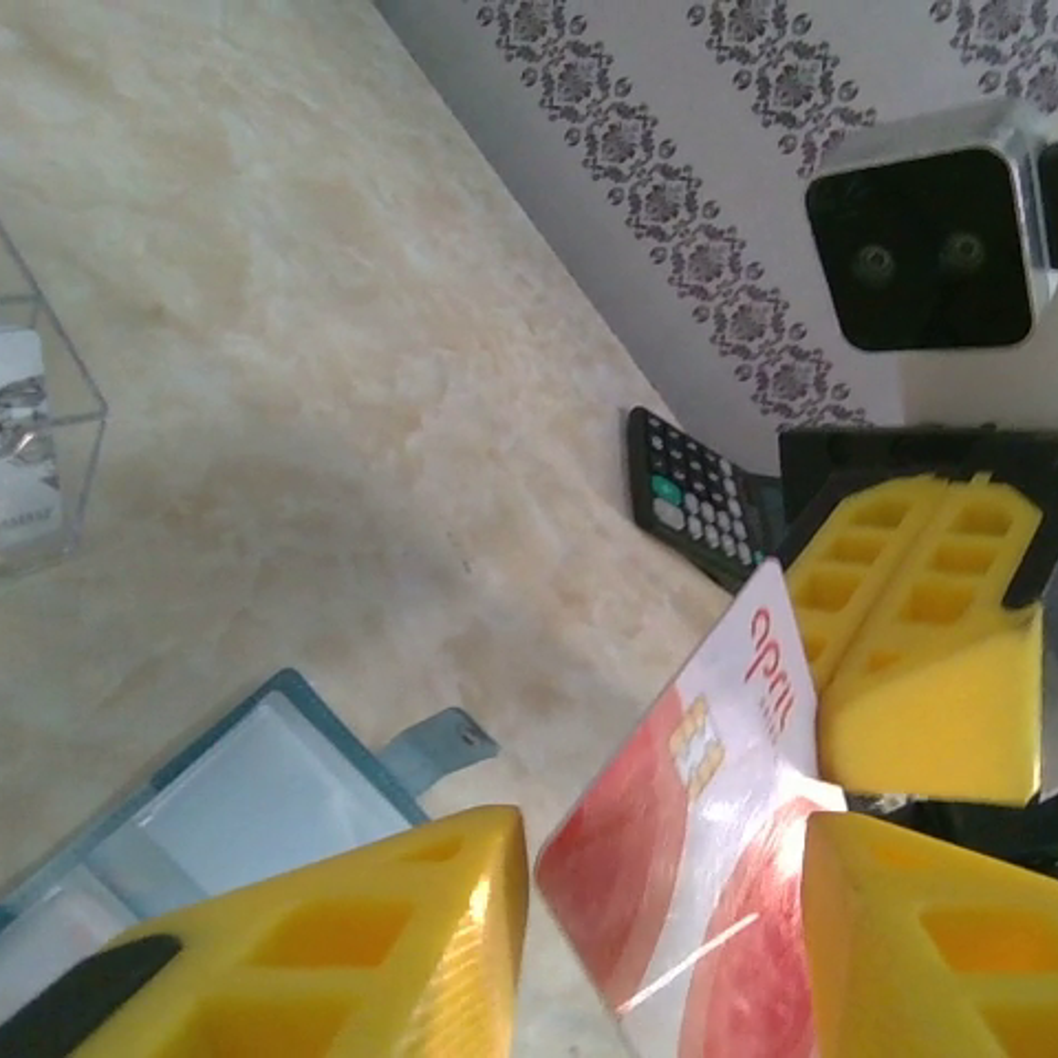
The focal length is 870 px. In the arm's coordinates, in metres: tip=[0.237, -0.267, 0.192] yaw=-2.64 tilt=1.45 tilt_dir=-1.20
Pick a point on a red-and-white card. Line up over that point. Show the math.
Red-and-white card: at (668, 871)
Spot straight below the gripper: (629, 871)
Offset right in the picture ~ 0.009 m
Offset up in the picture ~ 0.004 m
Picture right, in the arm's axes = (cos(yaw), sin(yaw)) = (cos(-2.64), sin(-2.64)) = (-0.877, -0.481)
Picture up, in the arm's axes = (-sin(yaw), cos(yaw)) = (0.481, -0.877)
Move = offset right * picture right + offset up * picture up = 0.009 * (-0.877, -0.481) + 0.004 * (0.481, -0.877) = (-0.006, -0.008) m
Target = tip + move = (0.237, -0.267) + (-0.006, -0.008) = (0.231, -0.275) m
Length of the move = sqrt((-0.006)**2 + (-0.008)**2) = 0.010 m
Already lined up (within 0.02 m)? 0.010 < 0.02, so yes
